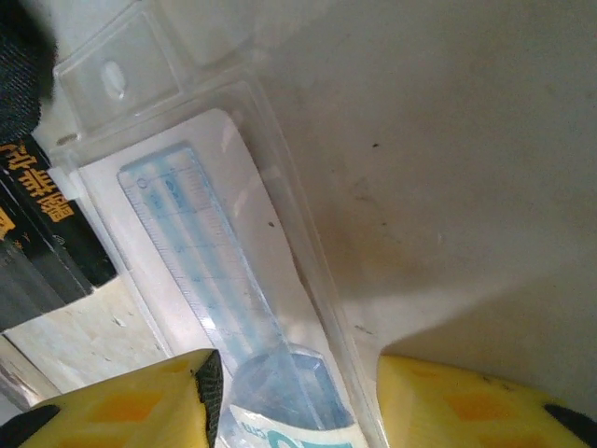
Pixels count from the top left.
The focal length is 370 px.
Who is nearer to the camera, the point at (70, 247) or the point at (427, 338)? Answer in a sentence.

The point at (427, 338) is nearer.

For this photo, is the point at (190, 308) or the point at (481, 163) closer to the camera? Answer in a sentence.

The point at (481, 163) sits closer.

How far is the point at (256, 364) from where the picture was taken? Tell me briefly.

11.4 cm.

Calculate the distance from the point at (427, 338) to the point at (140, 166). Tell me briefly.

roughly 8.0 cm

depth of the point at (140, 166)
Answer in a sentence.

Its depth is about 9.5 cm.

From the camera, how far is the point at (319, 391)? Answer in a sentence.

It's 10.3 cm away.

